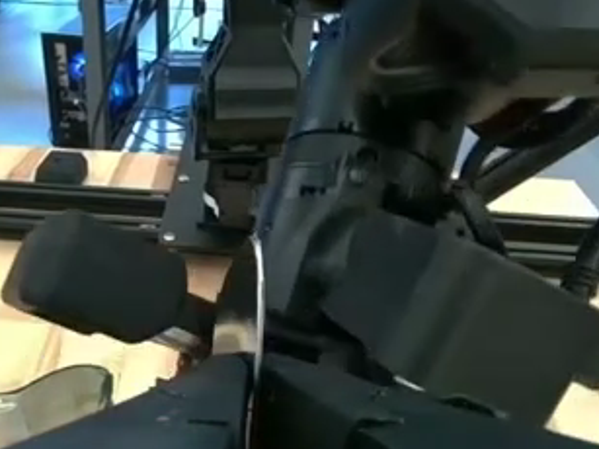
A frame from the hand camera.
**Question:** How much distance separates the camera from the point at (180, 34)?
**Answer:** 300 centimeters

**Question:** Straight-line distance, the point at (47, 276) to the point at (180, 34)?
**Answer:** 304 centimeters

**Question:** I want to know how far the point at (36, 116) is from the point at (443, 61).
**Answer:** 292 centimeters

**Question:** How far does the camera sit from the point at (393, 221)?
**Answer:** 15 centimeters

**Question:** Quick one: depth of the point at (43, 102)?
**Answer:** 290 centimeters

**Question:** What's the depth to the point at (47, 276)?
**Answer:** 14 centimeters

**Question:** What distance is the point at (443, 61) from the camera at?
**Answer:** 17 centimeters

**Question:** Tell which is farther away: the point at (2, 16) or the point at (36, 116).
**Answer:** the point at (2, 16)

